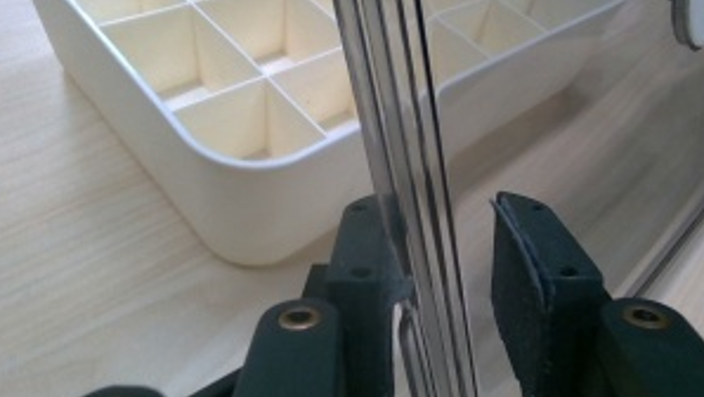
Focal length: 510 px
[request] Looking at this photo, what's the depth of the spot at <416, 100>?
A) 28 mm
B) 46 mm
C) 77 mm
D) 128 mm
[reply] C) 77 mm
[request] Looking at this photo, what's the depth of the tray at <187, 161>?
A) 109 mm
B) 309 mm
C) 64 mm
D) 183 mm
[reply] D) 183 mm
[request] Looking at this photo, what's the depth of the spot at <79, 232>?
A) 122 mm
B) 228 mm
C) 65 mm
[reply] B) 228 mm
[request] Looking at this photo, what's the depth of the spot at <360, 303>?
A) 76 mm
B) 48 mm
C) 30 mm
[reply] A) 76 mm
